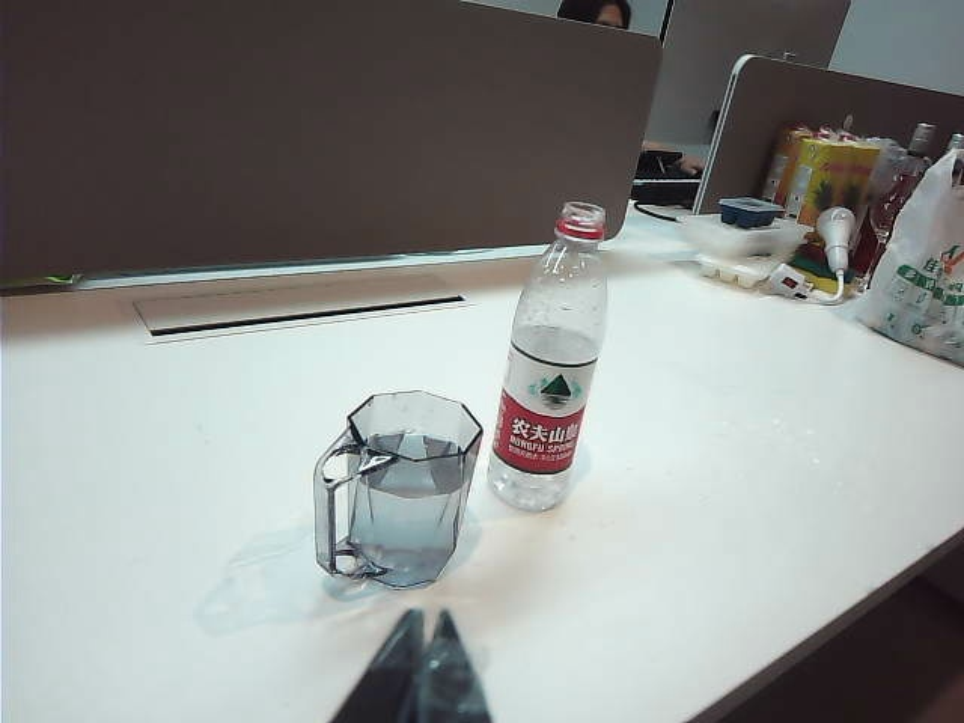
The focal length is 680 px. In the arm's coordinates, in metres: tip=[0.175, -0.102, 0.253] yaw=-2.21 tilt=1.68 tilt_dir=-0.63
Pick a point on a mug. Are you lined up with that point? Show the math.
Mug: pixel (395, 488)
Where the gripper would land if it went straight down: below the image
Offset right in the image ≈ -0.034 m
Offset up in the image ≈ 0.262 m
Image right, in the arm's axes = (cos(yaw), sin(yaw)) = (cos(-2.21), sin(-2.21)) = (-0.597, -0.803)
Image up, in the arm's axes = (-sin(yaw), cos(yaw)) = (0.803, -0.597)
Move = offset right × image right + offset up × image up = -0.034 × (-0.597, -0.803) + 0.262 × (0.803, -0.597) = (0.231, -0.129) m
Target = tip + move = (0.175, -0.102) + (0.231, -0.129) = (0.406, -0.231) m
Length of the move = √(0.231² + (-0.129)²) = 0.265 m
Lined up (within 0.02 m)? 0.265 ≥ 0.02, so no
